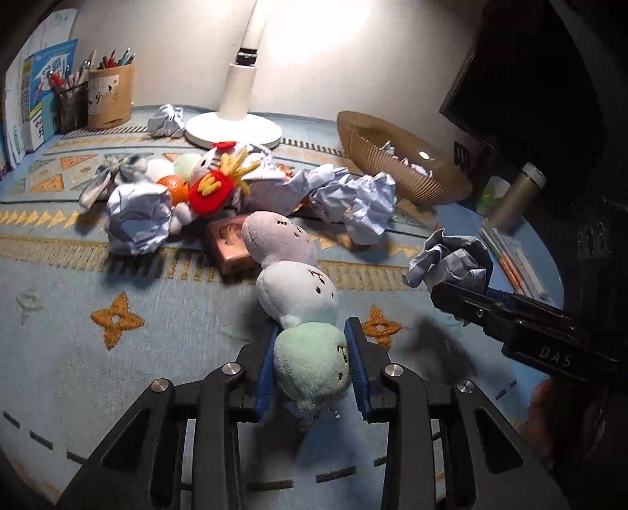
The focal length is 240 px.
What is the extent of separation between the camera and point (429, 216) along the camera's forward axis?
0.36 metres

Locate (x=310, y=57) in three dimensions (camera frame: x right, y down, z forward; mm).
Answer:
(-2, -379, 327)

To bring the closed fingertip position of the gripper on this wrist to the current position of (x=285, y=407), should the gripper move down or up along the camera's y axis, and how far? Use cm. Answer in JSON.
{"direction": "down", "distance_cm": 5.3}

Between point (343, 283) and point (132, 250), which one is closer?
point (132, 250)

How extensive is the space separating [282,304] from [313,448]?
9.3 cm

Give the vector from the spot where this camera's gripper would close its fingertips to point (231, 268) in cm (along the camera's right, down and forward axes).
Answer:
(-5.8, -3.0, 3.8)

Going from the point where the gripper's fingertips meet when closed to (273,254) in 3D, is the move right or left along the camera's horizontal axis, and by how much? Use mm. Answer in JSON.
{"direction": "left", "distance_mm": 20}

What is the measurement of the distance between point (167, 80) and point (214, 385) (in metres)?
0.51

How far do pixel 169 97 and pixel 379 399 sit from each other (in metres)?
0.54

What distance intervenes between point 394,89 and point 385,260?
0.40 meters

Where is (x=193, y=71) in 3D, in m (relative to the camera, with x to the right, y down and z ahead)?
(-0.219, -0.356, 0.304)

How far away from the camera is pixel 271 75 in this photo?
13.68 inches

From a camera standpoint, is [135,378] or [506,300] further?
[506,300]

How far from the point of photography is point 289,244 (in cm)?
13.1

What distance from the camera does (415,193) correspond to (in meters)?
0.30

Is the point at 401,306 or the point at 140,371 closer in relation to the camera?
the point at 140,371

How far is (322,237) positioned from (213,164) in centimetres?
12.4

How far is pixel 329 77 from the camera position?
365 millimetres

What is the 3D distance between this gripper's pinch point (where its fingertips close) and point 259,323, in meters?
0.05

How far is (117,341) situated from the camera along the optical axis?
0.11 meters

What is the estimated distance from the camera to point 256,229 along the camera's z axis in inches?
4.98

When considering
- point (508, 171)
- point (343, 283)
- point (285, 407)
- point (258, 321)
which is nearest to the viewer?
point (285, 407)

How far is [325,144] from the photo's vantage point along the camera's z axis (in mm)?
416

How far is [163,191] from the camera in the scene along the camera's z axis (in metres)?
0.14

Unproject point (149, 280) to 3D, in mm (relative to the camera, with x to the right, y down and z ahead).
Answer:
(-119, 14, 149)

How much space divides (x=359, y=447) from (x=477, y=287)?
0.449ft

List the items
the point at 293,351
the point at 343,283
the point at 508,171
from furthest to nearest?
the point at 508,171, the point at 343,283, the point at 293,351
